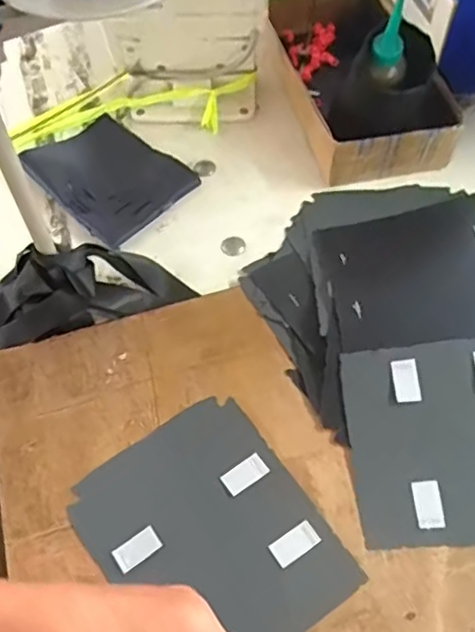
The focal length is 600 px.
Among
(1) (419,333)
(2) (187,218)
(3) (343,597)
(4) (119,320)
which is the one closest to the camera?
(3) (343,597)

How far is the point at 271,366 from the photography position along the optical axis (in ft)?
1.79

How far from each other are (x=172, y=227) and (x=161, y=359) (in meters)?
0.17

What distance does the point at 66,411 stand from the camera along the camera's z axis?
20.80 inches

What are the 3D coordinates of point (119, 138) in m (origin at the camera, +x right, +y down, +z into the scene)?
(-0.140, -0.210, 0.719)

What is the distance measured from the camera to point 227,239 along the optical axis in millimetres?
636

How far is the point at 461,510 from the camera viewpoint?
47.0 centimetres

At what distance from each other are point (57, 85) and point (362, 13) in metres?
0.41

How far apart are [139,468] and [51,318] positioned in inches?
6.68

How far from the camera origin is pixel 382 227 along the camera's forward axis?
619mm

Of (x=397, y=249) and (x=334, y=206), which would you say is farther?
(x=334, y=206)

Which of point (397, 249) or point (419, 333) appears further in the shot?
point (397, 249)

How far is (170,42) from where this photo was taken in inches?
27.04

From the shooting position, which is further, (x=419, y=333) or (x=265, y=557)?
(x=419, y=333)

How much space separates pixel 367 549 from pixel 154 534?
0.555 ft

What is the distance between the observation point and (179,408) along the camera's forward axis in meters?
0.53

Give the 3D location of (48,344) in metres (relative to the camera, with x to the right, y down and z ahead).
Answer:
(-0.185, 0.028, 0.576)

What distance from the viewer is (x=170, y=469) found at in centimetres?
49.5

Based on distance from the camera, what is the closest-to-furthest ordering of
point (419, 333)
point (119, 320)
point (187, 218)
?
point (419, 333), point (119, 320), point (187, 218)

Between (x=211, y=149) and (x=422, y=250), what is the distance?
275 millimetres

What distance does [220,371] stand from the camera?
21.46 inches

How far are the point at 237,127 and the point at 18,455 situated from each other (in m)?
0.45

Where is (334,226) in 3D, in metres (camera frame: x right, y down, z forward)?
(0.101, -0.093, 0.633)
